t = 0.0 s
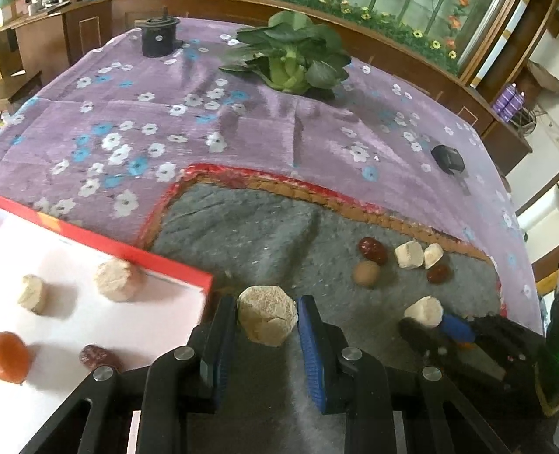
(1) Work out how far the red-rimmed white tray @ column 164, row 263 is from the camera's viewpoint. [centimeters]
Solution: 14.9 cm
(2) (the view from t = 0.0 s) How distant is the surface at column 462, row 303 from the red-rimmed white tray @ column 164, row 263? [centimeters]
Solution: 28.1 cm
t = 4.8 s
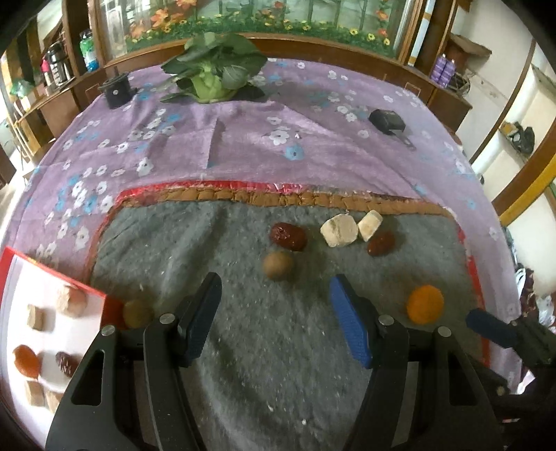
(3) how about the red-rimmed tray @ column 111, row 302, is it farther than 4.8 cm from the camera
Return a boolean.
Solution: true
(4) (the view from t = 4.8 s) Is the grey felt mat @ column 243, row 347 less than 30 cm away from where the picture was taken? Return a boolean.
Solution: true
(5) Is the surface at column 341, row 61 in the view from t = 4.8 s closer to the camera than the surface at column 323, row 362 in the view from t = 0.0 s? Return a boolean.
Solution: false
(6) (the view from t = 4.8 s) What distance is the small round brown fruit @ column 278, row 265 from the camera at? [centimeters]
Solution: 13.8 cm
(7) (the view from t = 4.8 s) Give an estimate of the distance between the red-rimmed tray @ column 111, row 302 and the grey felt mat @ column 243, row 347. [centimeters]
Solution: 9.5 cm
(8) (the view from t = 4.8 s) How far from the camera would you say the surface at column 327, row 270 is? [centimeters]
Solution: 15.9 cm
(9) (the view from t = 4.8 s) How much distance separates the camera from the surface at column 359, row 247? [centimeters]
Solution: 17.2 cm
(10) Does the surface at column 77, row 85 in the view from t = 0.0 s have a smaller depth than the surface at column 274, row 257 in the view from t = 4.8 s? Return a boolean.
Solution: false
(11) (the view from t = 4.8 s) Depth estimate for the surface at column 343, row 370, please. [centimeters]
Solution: 12.1 cm
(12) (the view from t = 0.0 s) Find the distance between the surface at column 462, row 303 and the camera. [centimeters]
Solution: 23.0 cm
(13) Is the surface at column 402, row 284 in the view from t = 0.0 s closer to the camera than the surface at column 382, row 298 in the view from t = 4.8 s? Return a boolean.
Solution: false
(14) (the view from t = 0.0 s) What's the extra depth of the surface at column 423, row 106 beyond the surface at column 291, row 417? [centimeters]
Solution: 34.9 cm
